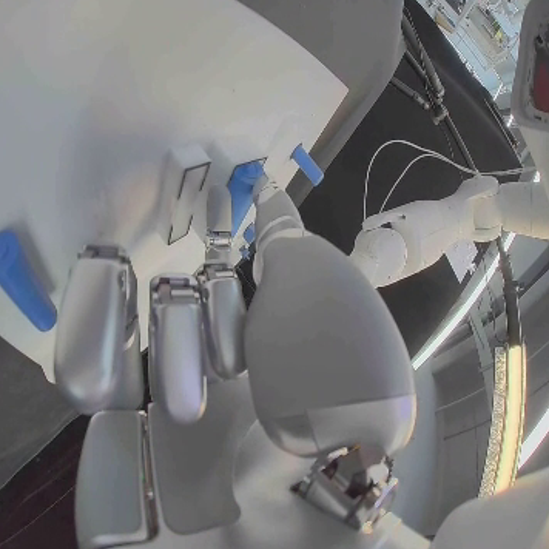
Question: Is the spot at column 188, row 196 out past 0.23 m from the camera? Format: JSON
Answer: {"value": false}

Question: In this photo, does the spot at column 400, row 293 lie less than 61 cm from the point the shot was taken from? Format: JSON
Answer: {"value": false}

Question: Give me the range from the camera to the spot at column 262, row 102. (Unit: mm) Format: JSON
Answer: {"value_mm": 120}

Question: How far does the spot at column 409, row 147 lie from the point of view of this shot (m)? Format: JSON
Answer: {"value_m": 0.596}

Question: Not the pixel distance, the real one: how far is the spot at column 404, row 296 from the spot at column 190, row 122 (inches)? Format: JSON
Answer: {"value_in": 45.9}

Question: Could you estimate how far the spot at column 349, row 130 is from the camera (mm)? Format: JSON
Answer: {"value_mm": 515}

